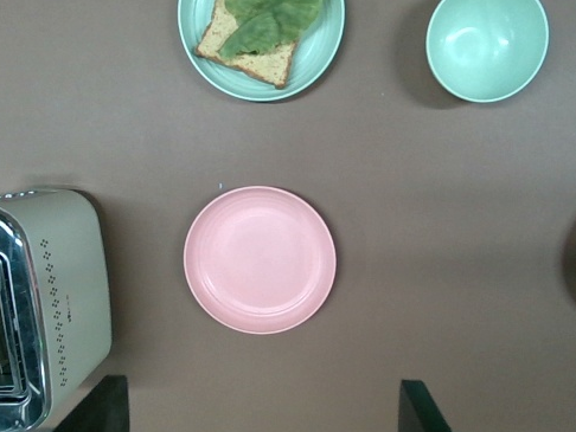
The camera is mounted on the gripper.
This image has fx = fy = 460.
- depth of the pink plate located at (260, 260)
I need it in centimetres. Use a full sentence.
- The camera is separated from the pink plate located at (260, 260) by 61.9 cm.
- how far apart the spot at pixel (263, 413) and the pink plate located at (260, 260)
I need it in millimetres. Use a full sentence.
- The spot at pixel (263, 413) and the pink plate located at (260, 260) sit about 227 mm from each other.
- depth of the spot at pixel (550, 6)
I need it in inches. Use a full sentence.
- The estimated depth of the spot at pixel (550, 6) from the camera is 21.7 in.
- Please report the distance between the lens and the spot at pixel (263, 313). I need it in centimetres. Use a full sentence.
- The distance from the camera to the spot at pixel (263, 313) is 62.4 cm.
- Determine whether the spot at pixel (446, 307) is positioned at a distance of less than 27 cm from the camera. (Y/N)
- N.
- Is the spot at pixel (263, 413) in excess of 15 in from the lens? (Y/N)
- Y.
